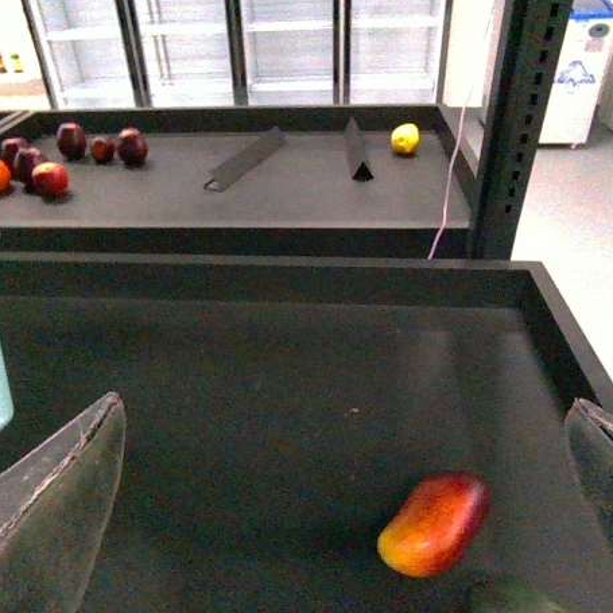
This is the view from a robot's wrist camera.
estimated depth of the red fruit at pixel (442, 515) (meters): 0.465
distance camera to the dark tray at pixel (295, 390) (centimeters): 67.1
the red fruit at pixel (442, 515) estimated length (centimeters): 11.3
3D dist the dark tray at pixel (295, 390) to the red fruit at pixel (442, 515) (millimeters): 254
